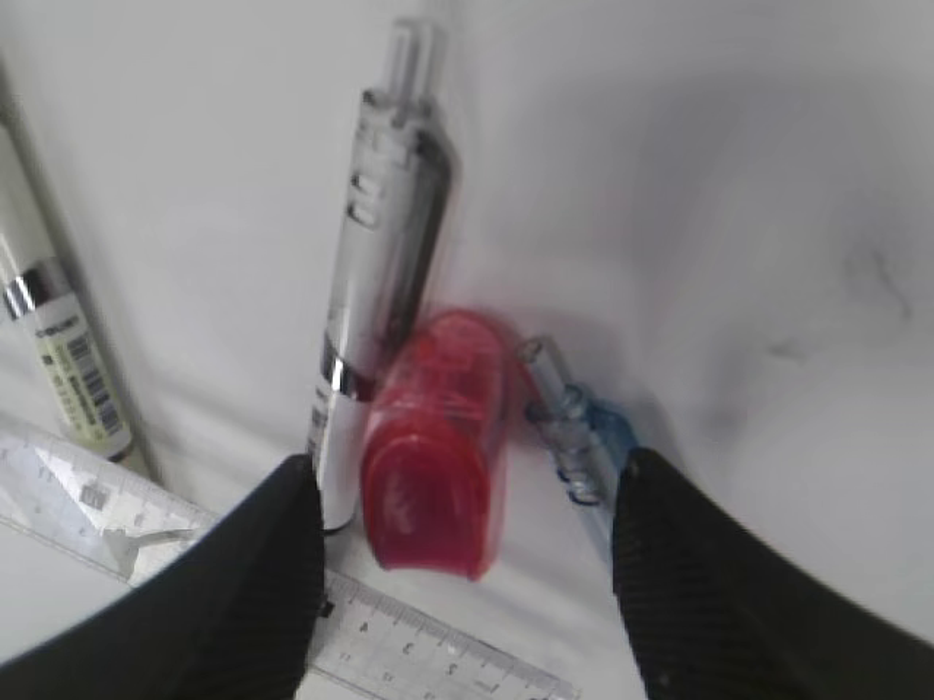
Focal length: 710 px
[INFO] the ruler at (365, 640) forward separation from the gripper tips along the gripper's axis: 0.4in
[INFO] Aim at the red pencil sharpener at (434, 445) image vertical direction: Up
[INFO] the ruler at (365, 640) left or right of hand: Left
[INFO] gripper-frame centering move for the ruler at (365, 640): 0.8in to the left; 1.9in down
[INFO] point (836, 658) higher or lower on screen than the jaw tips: Lower
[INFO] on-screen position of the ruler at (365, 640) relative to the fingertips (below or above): Below
